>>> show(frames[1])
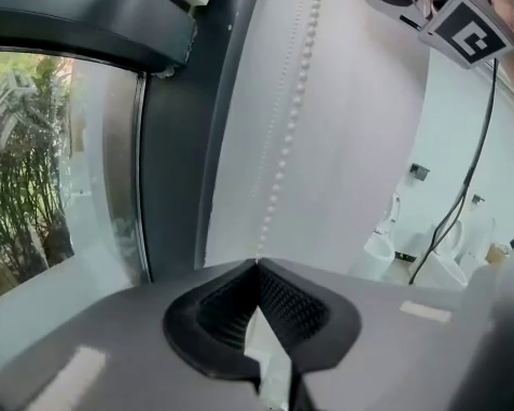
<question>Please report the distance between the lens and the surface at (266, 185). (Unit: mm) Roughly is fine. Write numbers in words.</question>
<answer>Two hundred sixteen millimetres.</answer>
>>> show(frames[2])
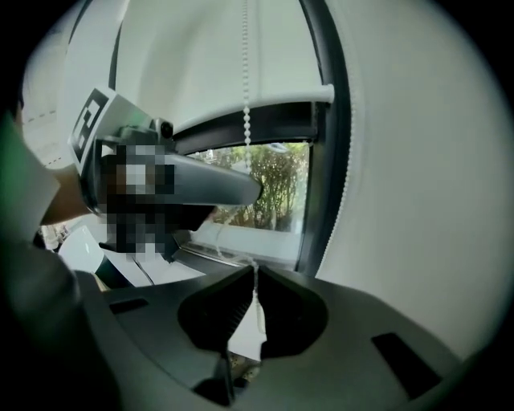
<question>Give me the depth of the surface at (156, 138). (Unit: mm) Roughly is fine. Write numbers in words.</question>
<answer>Eighty-four millimetres.</answer>
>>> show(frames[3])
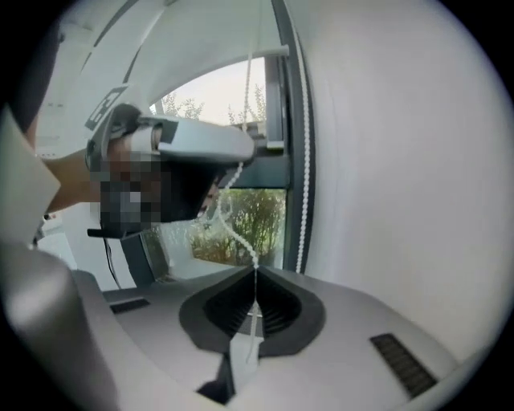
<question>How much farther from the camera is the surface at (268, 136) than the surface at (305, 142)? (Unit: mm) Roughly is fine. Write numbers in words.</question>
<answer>Forty-two millimetres.</answer>
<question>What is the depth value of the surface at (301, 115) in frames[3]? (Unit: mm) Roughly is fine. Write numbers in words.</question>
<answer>One hundred fifty-eight millimetres.</answer>
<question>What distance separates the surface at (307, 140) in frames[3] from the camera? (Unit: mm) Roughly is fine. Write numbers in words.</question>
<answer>One hundred sixty-four millimetres.</answer>
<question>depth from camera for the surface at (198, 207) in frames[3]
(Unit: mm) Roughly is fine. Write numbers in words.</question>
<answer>One hundred twenty-three millimetres.</answer>
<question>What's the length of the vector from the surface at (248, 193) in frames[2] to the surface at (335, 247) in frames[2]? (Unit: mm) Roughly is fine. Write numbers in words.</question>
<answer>One hundred ninety millimetres.</answer>
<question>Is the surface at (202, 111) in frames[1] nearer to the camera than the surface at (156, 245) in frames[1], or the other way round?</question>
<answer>The surface at (202, 111) in frames[1].</answer>
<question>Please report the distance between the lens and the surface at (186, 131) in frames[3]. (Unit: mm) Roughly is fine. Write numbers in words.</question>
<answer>Sixty-seven millimetres.</answer>
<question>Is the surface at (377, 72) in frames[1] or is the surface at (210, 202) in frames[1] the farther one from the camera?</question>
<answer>The surface at (210, 202) in frames[1].</answer>
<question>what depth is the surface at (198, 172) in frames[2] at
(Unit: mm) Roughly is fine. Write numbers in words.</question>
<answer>Seventy millimetres.</answer>
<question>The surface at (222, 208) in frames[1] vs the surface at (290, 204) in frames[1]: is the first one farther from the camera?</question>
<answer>Yes.</answer>
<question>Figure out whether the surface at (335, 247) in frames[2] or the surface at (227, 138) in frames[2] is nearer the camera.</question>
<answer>The surface at (335, 247) in frames[2].</answer>
